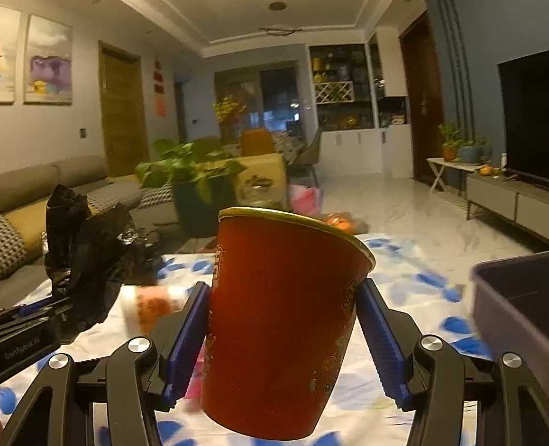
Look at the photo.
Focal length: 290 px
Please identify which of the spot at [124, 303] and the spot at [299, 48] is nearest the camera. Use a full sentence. The spot at [124, 303] and the spot at [299, 48] differ in depth, and the closer of them is the spot at [124, 303].
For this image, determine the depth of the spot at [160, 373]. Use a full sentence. The range from the camera to the spot at [160, 373] is 2.7 inches.
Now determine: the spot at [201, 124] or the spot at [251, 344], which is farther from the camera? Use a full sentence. Out of the spot at [201, 124] and the spot at [251, 344], the one further from the camera is the spot at [201, 124].
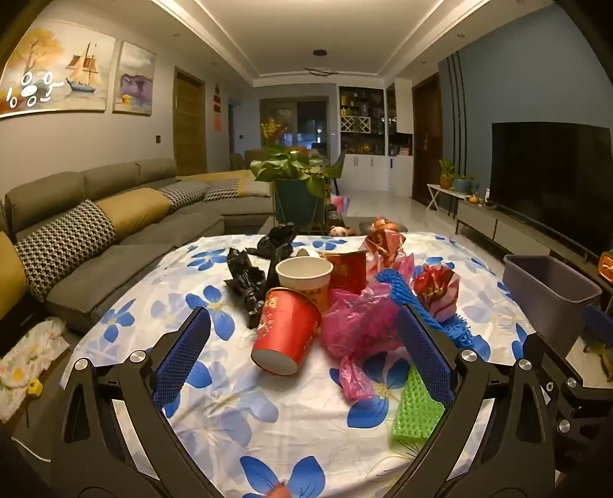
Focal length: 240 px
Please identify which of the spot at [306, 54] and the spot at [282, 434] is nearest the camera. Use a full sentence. The spot at [306, 54] and the spot at [282, 434] differ in depth, and the closer of them is the spot at [282, 434].
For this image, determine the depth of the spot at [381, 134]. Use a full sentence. The range from the camera to the spot at [381, 134] is 174.6 inches.
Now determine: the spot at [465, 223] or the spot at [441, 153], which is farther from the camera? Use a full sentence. Out of the spot at [465, 223] and the spot at [441, 153], the one further from the camera is the spot at [441, 153].
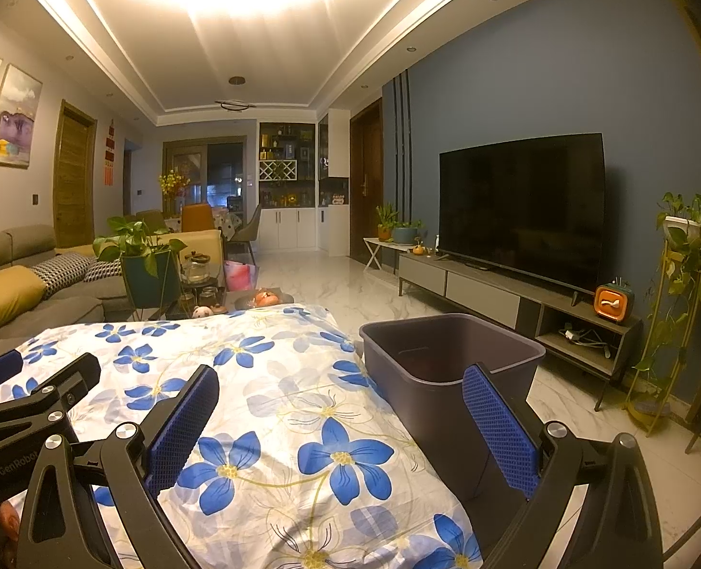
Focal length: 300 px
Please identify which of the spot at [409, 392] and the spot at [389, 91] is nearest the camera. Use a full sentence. The spot at [409, 392] and the spot at [389, 91] differ in depth, and the closer of them is the spot at [409, 392].
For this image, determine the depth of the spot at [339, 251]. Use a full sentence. The range from the camera to the spot at [339, 251] is 188.5 inches.
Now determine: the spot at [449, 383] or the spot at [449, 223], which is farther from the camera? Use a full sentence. Out of the spot at [449, 383] and the spot at [449, 223], the one further from the camera is the spot at [449, 223].
